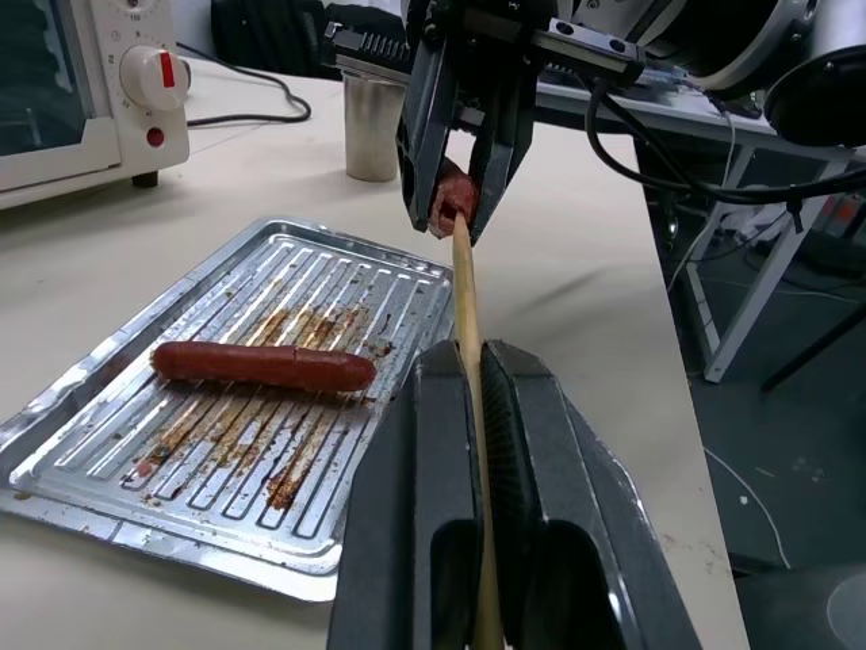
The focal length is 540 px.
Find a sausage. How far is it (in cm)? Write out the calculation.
Pixel: (287, 366)
Opposite edges: (152, 355), (375, 375)
Span in pixels = sqrt((375 - 152)^2 + (375 - 355)^2) = 224 px
Actual span: about 9.5 cm
Distance = focal length * actual span / span in pixels = 540 * 9.5 / 224 = 22.9 cm
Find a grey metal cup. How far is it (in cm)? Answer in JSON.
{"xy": [374, 102], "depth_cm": 43.4}
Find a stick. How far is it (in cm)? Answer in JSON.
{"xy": [489, 623], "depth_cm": 6.5}
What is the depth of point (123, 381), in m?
0.223
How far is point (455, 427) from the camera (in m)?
0.068
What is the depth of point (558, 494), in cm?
6.0
